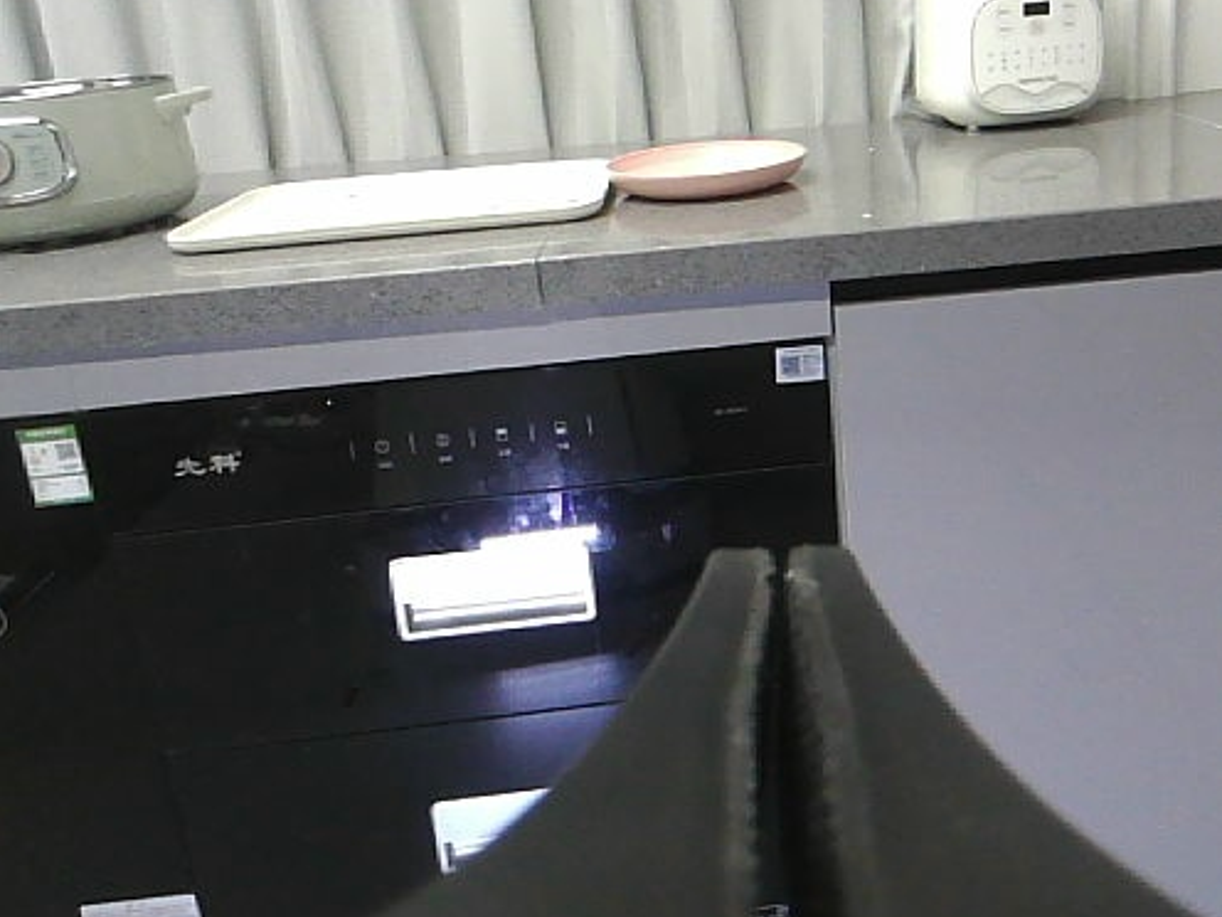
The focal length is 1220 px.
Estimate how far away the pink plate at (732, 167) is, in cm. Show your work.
Real size ≈ 17.4 cm
Opposite edges: (612, 175), (799, 164)
Size in pixels = √((799 - 612)² + (175 - 164)²) = 187 px
Depth = focal length · real size / size in pixels = 1220 · 17.4 / 187 = 113.5 cm
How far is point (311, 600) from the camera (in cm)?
102.2
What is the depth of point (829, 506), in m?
1.037
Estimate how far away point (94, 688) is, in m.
1.026
